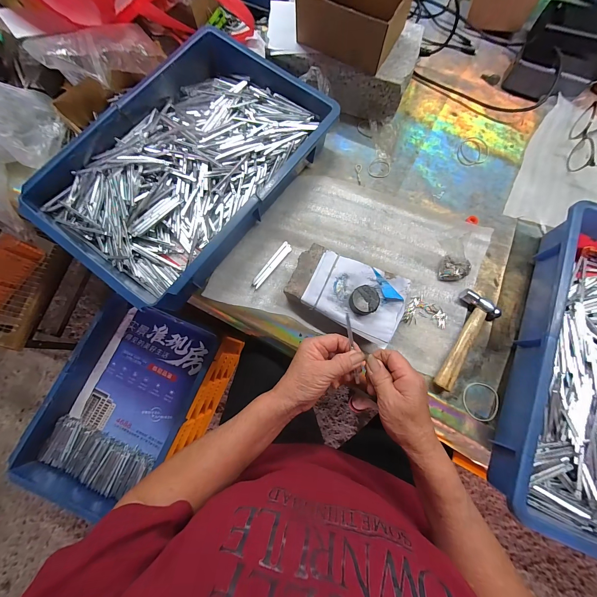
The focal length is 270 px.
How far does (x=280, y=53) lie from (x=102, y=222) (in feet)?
1.293

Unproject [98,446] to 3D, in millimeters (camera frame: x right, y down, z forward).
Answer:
(-436, 322, 584)

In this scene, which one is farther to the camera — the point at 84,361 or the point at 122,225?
the point at 84,361

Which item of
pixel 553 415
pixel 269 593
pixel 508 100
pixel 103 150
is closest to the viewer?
pixel 269 593

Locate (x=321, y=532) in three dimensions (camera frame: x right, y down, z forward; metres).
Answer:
(0.019, 0.191, 0.220)

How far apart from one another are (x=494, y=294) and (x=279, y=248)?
1.153ft

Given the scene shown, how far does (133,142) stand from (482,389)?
2.156 feet

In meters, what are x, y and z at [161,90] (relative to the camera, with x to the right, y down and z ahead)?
(-0.228, -0.347, 0.448)

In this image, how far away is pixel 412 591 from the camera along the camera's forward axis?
0.189 m

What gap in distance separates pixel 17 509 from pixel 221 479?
938 millimetres

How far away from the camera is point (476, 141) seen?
489 millimetres

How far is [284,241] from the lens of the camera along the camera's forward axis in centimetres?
44.5

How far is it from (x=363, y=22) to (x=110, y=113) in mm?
392

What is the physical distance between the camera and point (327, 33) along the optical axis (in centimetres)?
40.9

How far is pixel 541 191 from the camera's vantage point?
45.9 cm

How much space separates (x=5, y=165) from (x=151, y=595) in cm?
65.0

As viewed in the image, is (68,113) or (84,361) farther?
(84,361)

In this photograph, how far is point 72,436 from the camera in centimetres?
58.5

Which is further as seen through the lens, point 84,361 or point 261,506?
point 84,361

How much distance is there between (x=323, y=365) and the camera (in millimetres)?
301

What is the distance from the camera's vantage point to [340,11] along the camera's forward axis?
374mm

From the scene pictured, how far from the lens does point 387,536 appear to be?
0.225 m

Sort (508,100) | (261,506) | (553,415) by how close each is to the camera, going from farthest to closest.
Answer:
(508,100) > (553,415) > (261,506)
